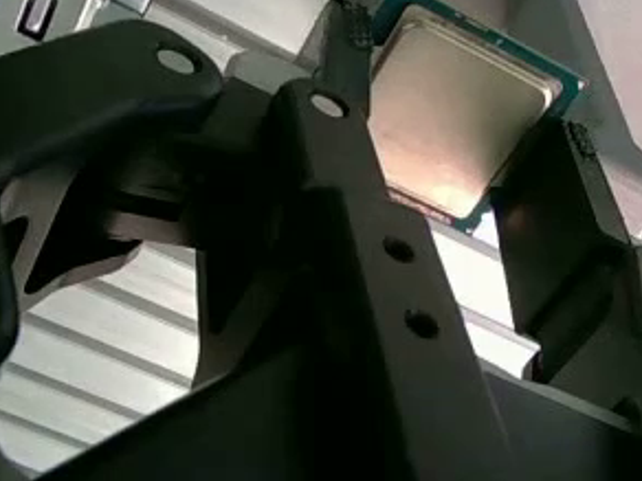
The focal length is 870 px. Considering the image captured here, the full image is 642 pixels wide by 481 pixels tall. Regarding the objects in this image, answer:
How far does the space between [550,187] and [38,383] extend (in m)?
0.415

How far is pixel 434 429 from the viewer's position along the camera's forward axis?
7.0 cm

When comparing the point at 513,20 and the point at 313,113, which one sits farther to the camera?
the point at 513,20

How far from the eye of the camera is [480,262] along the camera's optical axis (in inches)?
16.54

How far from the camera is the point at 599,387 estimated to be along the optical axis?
106 millimetres

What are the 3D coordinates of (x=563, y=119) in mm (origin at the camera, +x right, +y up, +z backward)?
(42, 21, -147)

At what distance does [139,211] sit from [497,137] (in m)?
0.068

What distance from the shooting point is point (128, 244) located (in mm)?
110

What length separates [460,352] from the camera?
0.261ft

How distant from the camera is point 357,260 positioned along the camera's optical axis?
0.277 ft

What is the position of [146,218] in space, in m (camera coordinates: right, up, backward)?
(-0.021, 0.003, -0.109)

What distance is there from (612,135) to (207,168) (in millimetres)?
153

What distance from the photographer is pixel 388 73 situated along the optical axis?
142mm

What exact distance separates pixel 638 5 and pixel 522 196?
0.217 metres

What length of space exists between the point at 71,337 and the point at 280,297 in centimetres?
40.1

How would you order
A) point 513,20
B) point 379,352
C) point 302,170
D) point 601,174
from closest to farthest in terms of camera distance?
point 379,352 → point 302,170 → point 601,174 → point 513,20

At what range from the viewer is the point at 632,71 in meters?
0.345

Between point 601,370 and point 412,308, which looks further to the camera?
point 601,370

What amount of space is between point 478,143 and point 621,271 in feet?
0.132

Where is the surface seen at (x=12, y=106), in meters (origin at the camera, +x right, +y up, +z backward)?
(-0.031, 0.014, -0.090)

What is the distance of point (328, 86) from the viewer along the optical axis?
116 millimetres

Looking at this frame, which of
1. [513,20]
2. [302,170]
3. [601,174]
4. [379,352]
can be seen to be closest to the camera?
[379,352]
